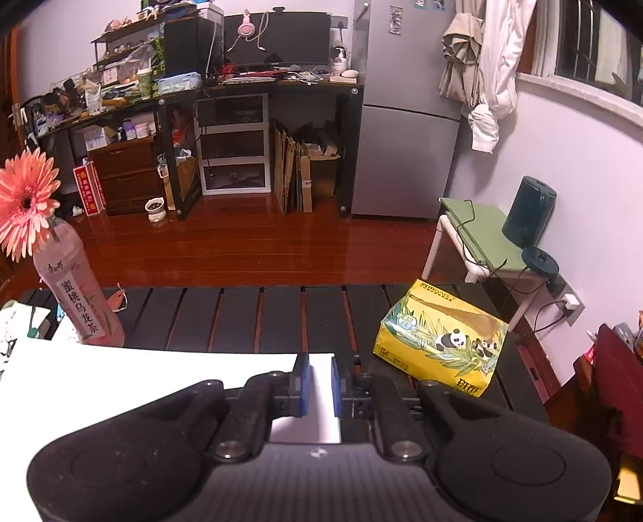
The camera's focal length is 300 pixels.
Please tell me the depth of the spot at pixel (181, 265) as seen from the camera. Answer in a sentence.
From where the picture was taken, the spot at pixel (181, 265) is about 1.29 metres away.
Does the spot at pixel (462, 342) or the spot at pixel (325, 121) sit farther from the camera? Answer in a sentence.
In this photo, of the spot at pixel (462, 342) and the spot at pixel (325, 121), the more distant one is the spot at pixel (325, 121).
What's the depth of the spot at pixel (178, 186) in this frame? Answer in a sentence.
Relative to the camera, the spot at pixel (178, 186) sits at a depth of 1.42 metres.
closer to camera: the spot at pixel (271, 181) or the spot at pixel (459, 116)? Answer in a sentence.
Comparing the spot at pixel (271, 181) with the spot at pixel (459, 116), the nearer to the camera is the spot at pixel (459, 116).
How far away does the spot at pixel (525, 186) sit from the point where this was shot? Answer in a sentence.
The distance between the lens and the spot at pixel (525, 186) is 0.77 metres.
